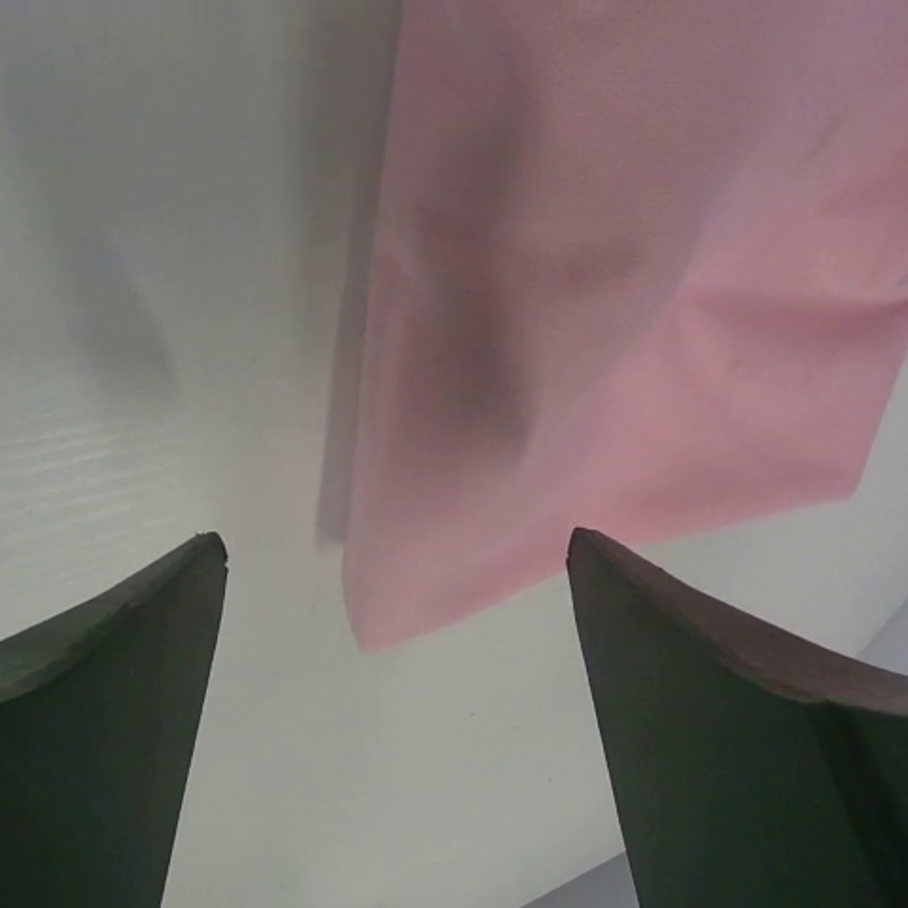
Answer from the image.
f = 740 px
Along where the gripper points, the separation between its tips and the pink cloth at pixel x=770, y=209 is 90 mm.
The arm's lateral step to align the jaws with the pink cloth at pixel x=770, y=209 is 97 mm to the right.
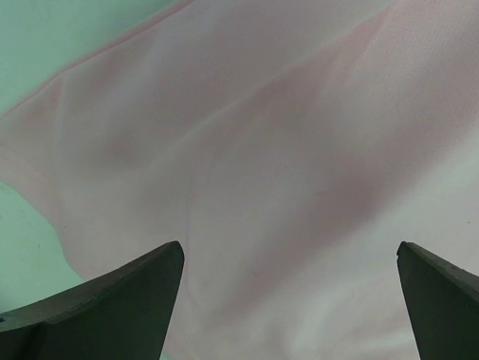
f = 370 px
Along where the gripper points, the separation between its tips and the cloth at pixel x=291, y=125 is 50 mm.
